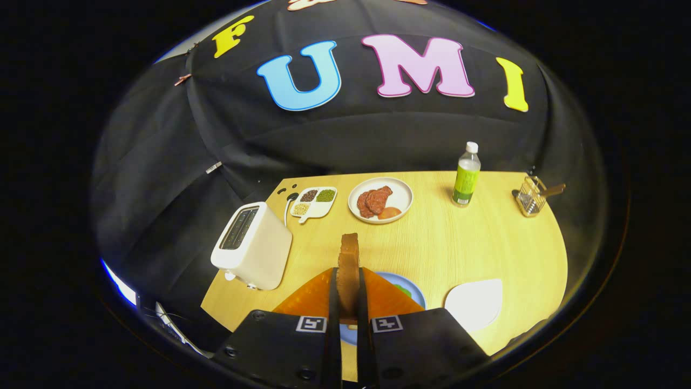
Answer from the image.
Which object, the spot at (278, 165) or the spot at (372, 179), has more distance to the camera?
the spot at (278, 165)

The blue plate @ (413, 292) — depth, in metres?
~0.30 metres

Say which is nearer to the lens: the counter @ (459, 242) or the spot at (329, 279).
the spot at (329, 279)

